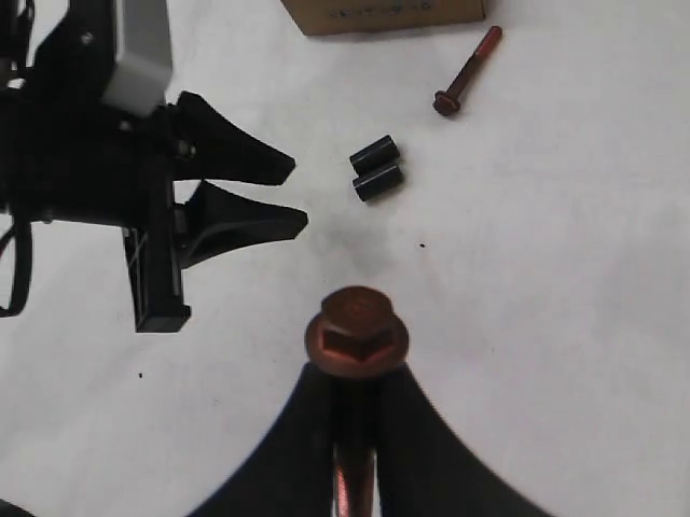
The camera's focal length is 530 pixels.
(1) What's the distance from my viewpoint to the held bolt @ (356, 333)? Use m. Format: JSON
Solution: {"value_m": 0.090}
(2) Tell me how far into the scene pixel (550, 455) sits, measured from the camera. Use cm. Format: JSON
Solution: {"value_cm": 30.6}
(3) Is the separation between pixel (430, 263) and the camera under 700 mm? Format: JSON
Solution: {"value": true}
